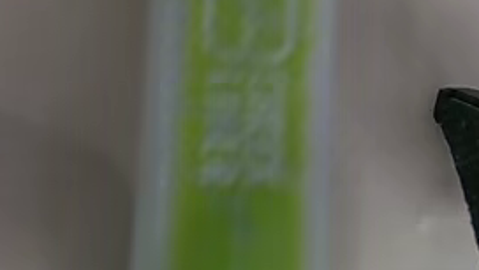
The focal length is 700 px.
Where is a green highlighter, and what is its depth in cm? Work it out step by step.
Location: (240, 75)
Edges: (148, 71), (327, 84)
Apparent span = sqrt((327 - 148)^2 + (84 - 71)^2) = 179 px
Actual span: about 2.3 cm
Distance from the camera = focal length * actual span / apparent span = 700 * 2.3 / 179 = 9.0 cm
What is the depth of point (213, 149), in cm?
8.7
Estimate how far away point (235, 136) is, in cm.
8.7
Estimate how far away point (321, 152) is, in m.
0.09
